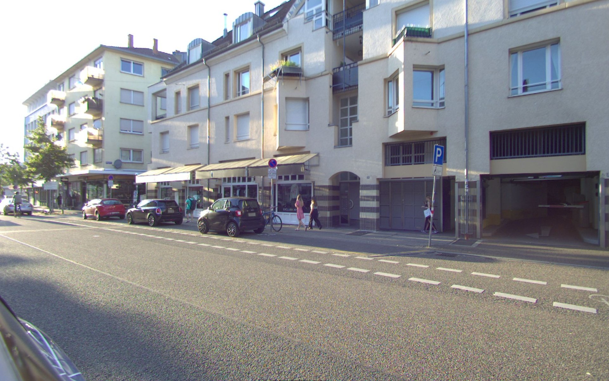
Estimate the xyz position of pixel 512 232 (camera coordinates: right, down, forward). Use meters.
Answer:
(8.70, 1.73, 12.92)

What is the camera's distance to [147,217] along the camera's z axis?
16.7 metres

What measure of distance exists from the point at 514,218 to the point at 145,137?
34286mm

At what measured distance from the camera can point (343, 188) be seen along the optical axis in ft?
55.8

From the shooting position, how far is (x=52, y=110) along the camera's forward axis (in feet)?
141

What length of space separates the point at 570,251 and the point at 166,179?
855 inches

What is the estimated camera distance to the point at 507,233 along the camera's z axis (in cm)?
1286

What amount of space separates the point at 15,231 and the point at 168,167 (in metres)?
11.9

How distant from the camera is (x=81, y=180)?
34.8m

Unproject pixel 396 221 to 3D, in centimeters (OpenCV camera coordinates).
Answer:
(451, 146, 1474)

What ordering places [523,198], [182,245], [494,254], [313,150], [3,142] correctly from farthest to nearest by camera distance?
[3,142]
[523,198]
[313,150]
[182,245]
[494,254]

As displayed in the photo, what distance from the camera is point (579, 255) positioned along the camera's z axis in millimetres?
8460

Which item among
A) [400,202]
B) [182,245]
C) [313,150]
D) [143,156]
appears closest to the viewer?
[182,245]

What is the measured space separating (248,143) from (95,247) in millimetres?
11001

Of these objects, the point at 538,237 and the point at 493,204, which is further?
the point at 493,204

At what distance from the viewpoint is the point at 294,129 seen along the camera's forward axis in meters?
16.5

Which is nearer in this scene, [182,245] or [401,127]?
[182,245]

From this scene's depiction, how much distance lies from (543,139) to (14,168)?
57.3 m

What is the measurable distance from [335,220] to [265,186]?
4477 millimetres

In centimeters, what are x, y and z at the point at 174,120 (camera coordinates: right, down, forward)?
(-947, -504, 2399)

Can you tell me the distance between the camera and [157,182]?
22.9m

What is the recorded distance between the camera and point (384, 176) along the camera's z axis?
45.2 feet
